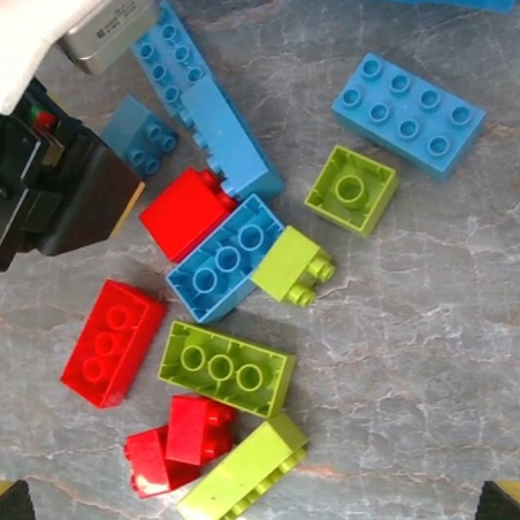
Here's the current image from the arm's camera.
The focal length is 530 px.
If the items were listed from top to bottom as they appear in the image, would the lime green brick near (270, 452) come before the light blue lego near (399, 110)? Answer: no
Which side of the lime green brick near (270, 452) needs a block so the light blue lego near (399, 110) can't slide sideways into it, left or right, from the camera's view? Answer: right
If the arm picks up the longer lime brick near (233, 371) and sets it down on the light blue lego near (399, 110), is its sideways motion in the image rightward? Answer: yes
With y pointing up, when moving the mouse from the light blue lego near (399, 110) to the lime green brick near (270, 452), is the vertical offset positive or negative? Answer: negative
